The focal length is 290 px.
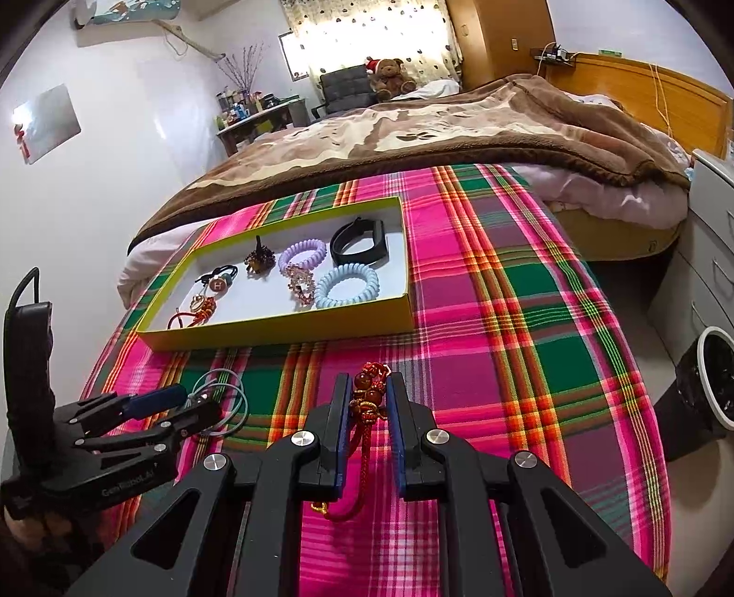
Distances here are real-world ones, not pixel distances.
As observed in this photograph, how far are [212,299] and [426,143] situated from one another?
0.708 m

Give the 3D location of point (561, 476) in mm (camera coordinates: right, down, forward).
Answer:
(99, 88, 99)

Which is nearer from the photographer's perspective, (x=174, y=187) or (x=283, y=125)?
(x=174, y=187)

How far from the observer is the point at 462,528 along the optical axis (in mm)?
43

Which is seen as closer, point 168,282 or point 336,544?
point 336,544

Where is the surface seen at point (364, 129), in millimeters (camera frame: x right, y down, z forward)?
(-8, -712, 1066)

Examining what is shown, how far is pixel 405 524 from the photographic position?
0.350 feet

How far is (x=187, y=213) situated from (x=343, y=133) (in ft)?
2.386

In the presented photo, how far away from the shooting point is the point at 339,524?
0.112 metres

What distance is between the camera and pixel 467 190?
0.321 m

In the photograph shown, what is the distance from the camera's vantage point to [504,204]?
11.12 inches

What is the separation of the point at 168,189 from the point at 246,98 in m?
1.298

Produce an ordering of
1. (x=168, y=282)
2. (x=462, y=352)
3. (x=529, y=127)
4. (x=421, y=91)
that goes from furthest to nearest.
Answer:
1. (x=421, y=91)
2. (x=529, y=127)
3. (x=168, y=282)
4. (x=462, y=352)

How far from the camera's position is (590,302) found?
16.8 cm

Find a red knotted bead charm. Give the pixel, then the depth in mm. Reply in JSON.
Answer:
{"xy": [369, 394], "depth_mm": 119}

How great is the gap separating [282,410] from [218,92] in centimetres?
301.6

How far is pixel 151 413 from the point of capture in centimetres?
16.5

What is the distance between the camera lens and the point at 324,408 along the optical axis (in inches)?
3.68
